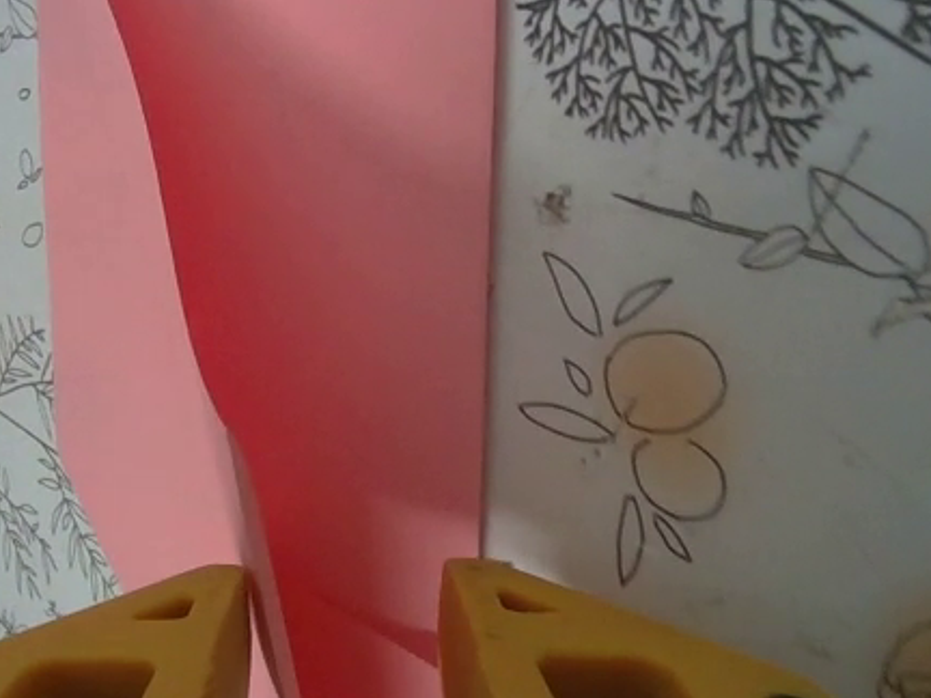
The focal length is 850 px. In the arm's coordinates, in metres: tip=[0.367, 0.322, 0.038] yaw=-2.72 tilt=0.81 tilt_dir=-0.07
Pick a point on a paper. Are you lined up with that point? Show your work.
Paper: at (317, 212)
Going straight down, the gripper lands at: (450, 551)
Error right in the picture ~ -0.021 m
Error up in the picture ~ 0.042 m
Picture right, in the arm's axes = (cos(yaw), sin(yaw)) = (cos(-2.72), sin(-2.72)) = (-0.912, -0.409)
Picture up, in the arm's axes = (-sin(yaw), cos(yaw)) = (0.409, -0.912)
Move = error right * picture right + error up * picture up = -0.021 * (-0.912, -0.409) + 0.042 * (0.409, -0.912) = (0.036, -0.030) m
New position = tip + move = (0.367, 0.322) + (0.036, -0.030) = (0.403, 0.292) m
Distance to move = sqrt(0.036**2 + (-0.030)**2) = 0.047 m
Lined up (within 0.02 m)? 0.047 >= 0.02, so no
